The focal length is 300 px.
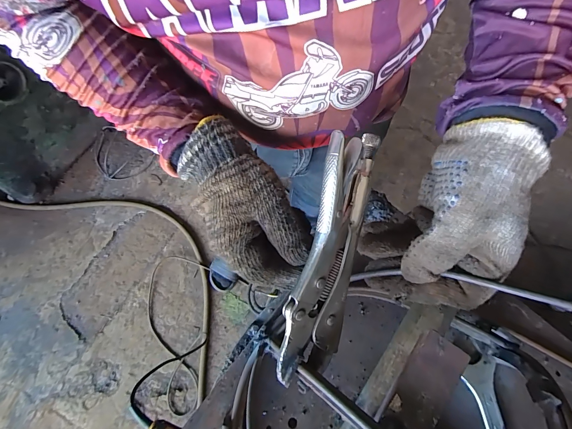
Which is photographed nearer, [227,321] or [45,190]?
[227,321]

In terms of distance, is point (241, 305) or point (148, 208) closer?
point (241, 305)

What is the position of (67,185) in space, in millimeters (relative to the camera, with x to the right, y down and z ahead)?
(-904, -122, 1256)

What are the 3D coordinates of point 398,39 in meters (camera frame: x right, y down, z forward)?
(0.087, -0.134, 0.233)

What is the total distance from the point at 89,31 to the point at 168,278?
39.68 inches

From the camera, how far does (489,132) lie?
0.707ft

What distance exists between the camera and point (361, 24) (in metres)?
0.221

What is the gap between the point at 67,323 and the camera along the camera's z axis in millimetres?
1068

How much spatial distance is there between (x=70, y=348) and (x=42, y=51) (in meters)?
1.131

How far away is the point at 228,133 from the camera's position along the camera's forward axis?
0.915 ft

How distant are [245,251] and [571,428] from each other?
0.239 metres

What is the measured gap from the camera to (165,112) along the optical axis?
0.269 metres

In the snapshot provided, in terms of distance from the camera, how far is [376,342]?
0.285m

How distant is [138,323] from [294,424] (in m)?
1.001

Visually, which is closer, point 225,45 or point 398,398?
point 398,398

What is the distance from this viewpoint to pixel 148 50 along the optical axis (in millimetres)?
273

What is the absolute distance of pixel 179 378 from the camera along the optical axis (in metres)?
1.030

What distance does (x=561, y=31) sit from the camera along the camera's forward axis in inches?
8.19

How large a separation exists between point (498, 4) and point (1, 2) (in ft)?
1.203

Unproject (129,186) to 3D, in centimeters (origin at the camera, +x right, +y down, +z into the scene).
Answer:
(-65.0, -11.8, 126.5)

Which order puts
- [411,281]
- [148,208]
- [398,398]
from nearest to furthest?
1. [398,398]
2. [411,281]
3. [148,208]

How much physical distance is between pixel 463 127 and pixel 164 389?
115.3cm

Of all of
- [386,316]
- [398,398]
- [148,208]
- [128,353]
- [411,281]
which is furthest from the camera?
[148,208]
